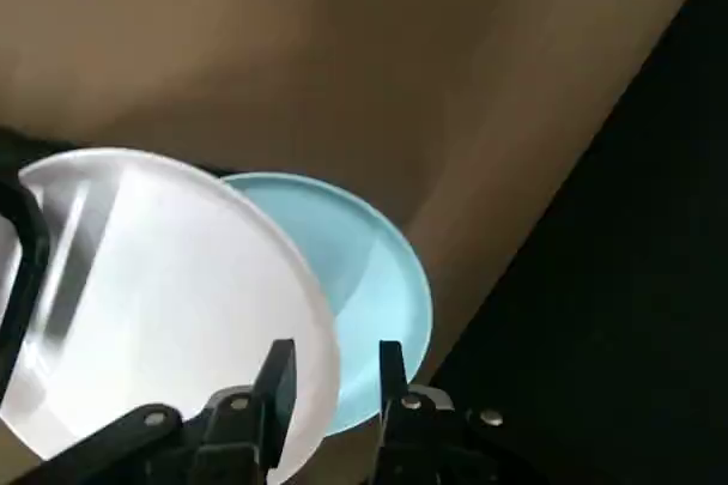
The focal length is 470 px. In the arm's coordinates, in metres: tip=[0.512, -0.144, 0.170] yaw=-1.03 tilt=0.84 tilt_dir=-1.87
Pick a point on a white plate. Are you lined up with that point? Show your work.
White plate: pixel (174, 284)
Spot straight below the gripper: (258, 257)
Offset right in the picture ~ -0.032 m
Offset up in the picture ~ -0.016 m
Picture right, in the arm's axes = (cos(yaw), sin(yaw)) = (cos(-1.03), sin(-1.03)) = (0.515, -0.857)
Picture up, in the arm's axes = (-sin(yaw), cos(yaw)) = (0.857, 0.515)
Move = offset right * picture right + offset up * picture up = -0.032 * (0.515, -0.857) + (-0.016) * (0.857, 0.515) = (-0.030, 0.019) m
Target = tip + move = (0.512, -0.144) + (-0.030, 0.019) = (0.482, -0.125) m
Distance to move = sqrt((-0.030)**2 + 0.019**2) = 0.036 m
Lined up (within 0.02 m)? 0.036 >= 0.02, so no
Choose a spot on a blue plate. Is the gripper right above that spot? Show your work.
Blue plate: pixel (365, 264)
Spot straight below the gripper: (258, 257)
Offset right in the picture ~ 0.078 m
Offset up in the picture ~ -0.085 m
Picture right, in the arm's axes = (cos(yaw), sin(yaw)) = (cos(-1.03), sin(-1.03)) = (0.515, -0.857)
Picture up, in the arm's axes = (-sin(yaw), cos(yaw)) = (0.857, 0.515)
Move = offset right * picture right + offset up * picture up = 0.078 * (0.515, -0.857) + (-0.085) * (0.857, 0.515) = (-0.033, -0.111) m
Target = tip + move = (0.512, -0.144) + (-0.033, -0.111) = (0.479, -0.255) m
Distance to move = sqrt((-0.033)**2 + (-0.111)**2) = 0.116 m
Lined up (within 0.02 m)? 0.116 >= 0.02, so no
